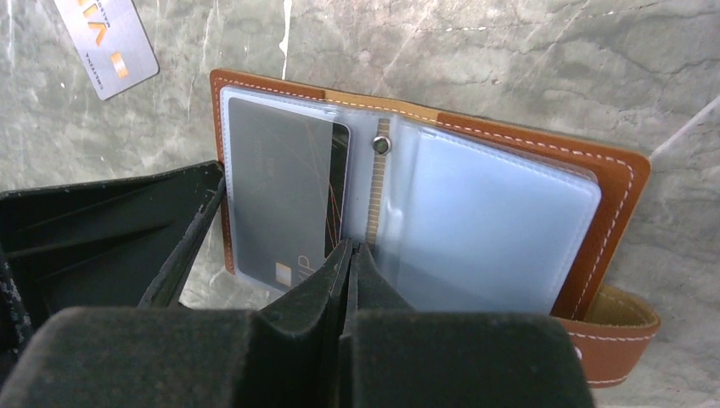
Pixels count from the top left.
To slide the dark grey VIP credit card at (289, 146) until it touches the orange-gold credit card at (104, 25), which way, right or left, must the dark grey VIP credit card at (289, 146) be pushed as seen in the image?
Left.
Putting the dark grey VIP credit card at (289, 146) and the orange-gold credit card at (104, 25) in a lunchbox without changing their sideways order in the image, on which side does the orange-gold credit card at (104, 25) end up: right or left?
Left.
